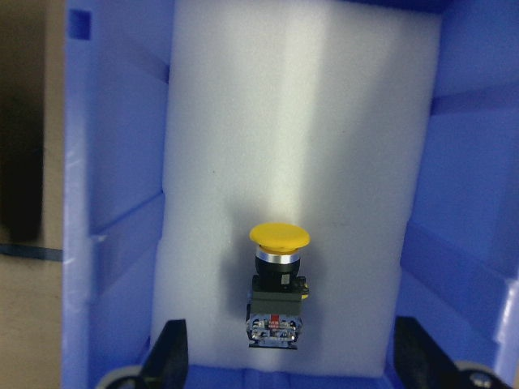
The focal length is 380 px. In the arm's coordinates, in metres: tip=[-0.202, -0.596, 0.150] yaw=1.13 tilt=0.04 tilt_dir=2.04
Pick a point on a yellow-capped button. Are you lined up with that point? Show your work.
Yellow-capped button: at (278, 238)
Spot straight below the gripper: (277, 275)
Offset right in the picture ≈ 0.002 m
Offset up in the picture ≈ 0.022 m
Picture right, in the arm's axes = (cos(yaw), sin(yaw)) = (cos(1.13), sin(1.13)) = (0.427, 0.904)
Picture up, in the arm's axes = (-sin(yaw), cos(yaw)) = (-0.904, 0.427)
Move = offset right · picture right + offset up · picture up = 0.002 · (0.427, 0.904) + 0.022 · (-0.904, 0.427) = (-0.019, 0.011) m
Goal = tip + move = (-0.202, -0.596) + (-0.019, 0.011) = (-0.221, -0.585) m
Length of the move = √((-0.019)² + 0.011²) = 0.022 m
Lined up (within 0.02 m)? 0.022 ≥ 0.02, so no
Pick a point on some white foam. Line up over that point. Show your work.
White foam: at (300, 97)
Spot straight below the gripper: (277, 275)
Offset right in the picture ≈ 0.019 m
Offset up in the picture ≈ 0.114 m
Picture right, in the arm's axes = (cos(yaw), sin(yaw)) = (cos(1.13), sin(1.13)) = (0.427, 0.904)
Picture up, in the arm's axes = (-sin(yaw), cos(yaw)) = (-0.904, 0.427)
Move = offset right · picture right + offset up · picture up = 0.019 · (0.427, 0.904) + 0.114 · (-0.904, 0.427) = (-0.095, 0.066) m
Goal = tip + move = (-0.202, -0.596) + (-0.095, 0.066) = (-0.297, -0.530) m
Length of the move = √((-0.095)² + 0.066²) = 0.116 m
Already lined up (within 0.02 m)? 0.116 ≥ 0.02, so no
